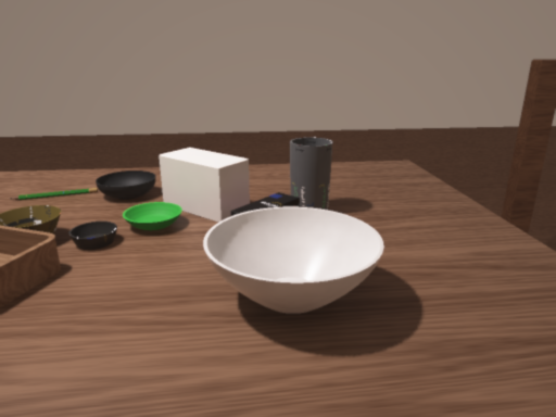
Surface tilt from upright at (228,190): 0°
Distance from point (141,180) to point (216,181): 22.1 cm
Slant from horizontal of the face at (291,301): 52°
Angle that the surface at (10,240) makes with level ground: 90°
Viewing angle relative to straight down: 69°
